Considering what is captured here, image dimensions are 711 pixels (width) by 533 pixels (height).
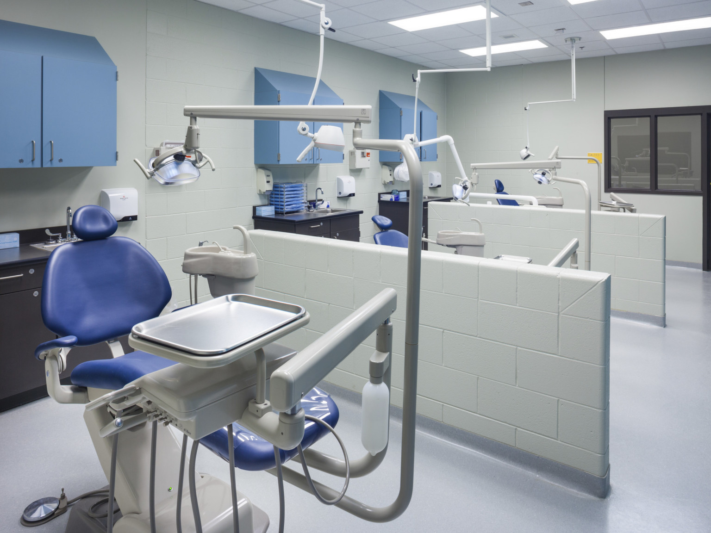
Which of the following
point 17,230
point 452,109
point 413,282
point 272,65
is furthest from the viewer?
point 452,109

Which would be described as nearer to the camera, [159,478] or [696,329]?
[159,478]

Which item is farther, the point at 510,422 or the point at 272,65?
the point at 272,65

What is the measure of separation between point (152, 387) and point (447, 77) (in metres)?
8.34

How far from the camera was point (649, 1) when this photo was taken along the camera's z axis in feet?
15.6

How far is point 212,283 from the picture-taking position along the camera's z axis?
2217 millimetres

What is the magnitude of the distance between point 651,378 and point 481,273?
1816mm

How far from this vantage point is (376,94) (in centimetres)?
681

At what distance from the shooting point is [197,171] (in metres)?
2.39

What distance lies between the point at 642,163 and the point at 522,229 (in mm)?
3632

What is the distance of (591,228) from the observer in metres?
4.68

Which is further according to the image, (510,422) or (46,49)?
(46,49)

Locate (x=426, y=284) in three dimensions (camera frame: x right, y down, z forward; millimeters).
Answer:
(374, 94, 2721)

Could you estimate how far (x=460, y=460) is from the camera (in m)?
2.53

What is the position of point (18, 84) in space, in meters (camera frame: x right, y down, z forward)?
(-2.02, -1.09, 3.11)

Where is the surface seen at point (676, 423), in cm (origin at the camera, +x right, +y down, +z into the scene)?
(178, 87, 288)

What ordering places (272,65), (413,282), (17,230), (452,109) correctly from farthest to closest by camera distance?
(452,109) > (272,65) > (17,230) > (413,282)

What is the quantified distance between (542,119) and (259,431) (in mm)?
7759

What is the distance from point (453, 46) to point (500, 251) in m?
2.97

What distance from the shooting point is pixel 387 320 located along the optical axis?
4.27 feet

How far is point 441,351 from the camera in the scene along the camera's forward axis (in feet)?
8.81

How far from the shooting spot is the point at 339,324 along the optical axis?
1141 millimetres

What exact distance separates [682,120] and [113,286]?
7.44m
